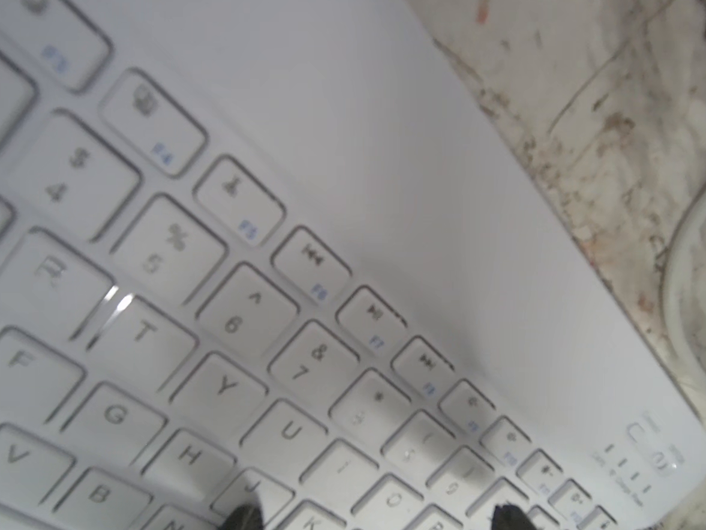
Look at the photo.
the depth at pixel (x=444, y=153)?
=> 8.1 centimeters.
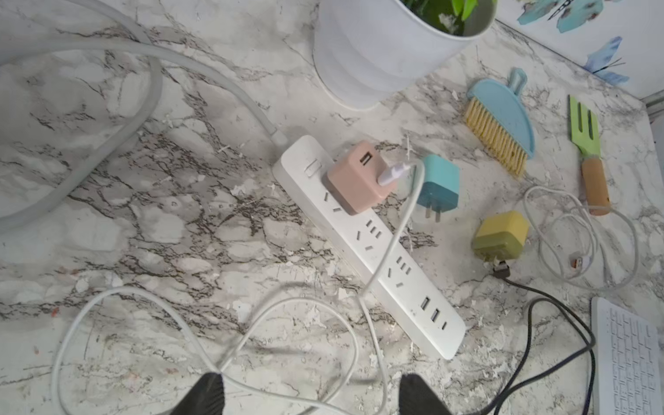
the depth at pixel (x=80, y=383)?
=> 16.9 centimeters.
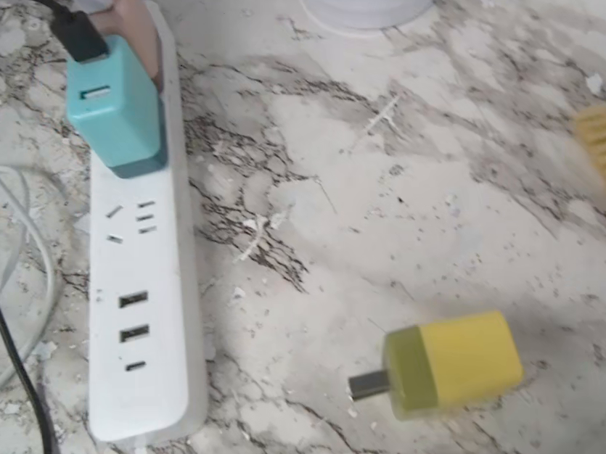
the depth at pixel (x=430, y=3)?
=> 29.0 centimeters.
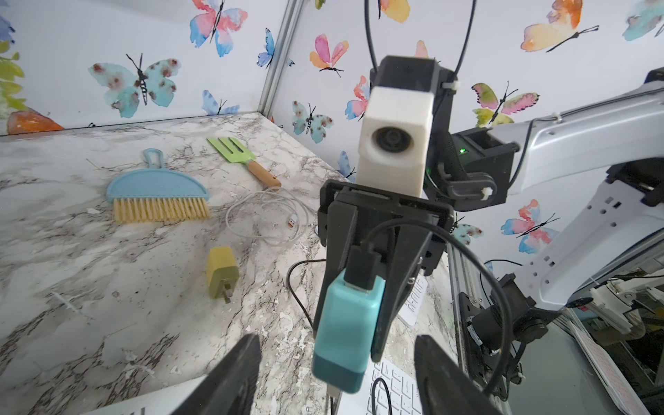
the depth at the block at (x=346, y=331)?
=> 10.2 centimeters.
